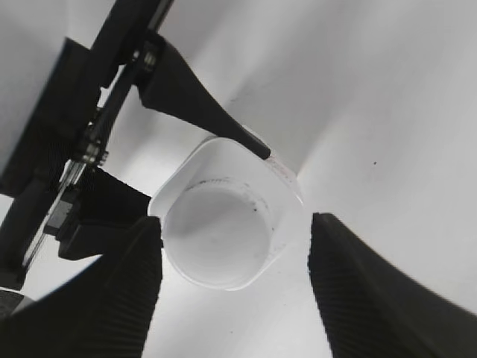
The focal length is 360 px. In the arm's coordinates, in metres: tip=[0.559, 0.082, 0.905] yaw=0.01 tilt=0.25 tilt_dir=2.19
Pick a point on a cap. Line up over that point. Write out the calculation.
Cap: pixel (215, 234)
Spot straight below the gripper: (239, 231)
Gap right in the picture ~ -0.008 m
Gap up in the picture ~ -0.002 m
Picture right, in the arm's axes = (cos(yaw), sin(yaw)) = (cos(0.01), sin(0.01)) = (1.000, 0.010)
Picture up, in the arm's axes = (-sin(yaw), cos(yaw)) = (-0.010, 1.000)
Move = gap right * picture right + gap up * picture up = -0.008 * (1.000, 0.010) + (-0.002) * (-0.010, 1.000) = (-0.008, -0.002) m
Target = tip + move = (0.559, 0.082) + (-0.008, -0.002) = (0.551, 0.080) m
Length of the move = sqrt((-0.008)**2 + (-0.002)**2) = 0.008 m
Already lined up (within 0.02 m)? 0.008 < 0.02, so yes
